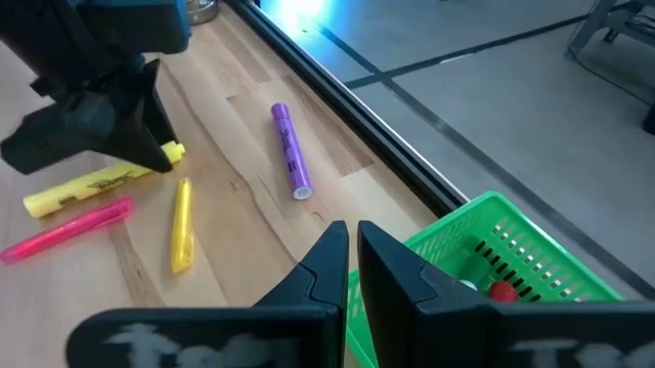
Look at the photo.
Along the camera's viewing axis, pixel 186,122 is 0.344 metres out.
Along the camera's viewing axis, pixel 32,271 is 0.229 metres out.
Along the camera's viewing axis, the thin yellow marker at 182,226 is 0.253 metres out.
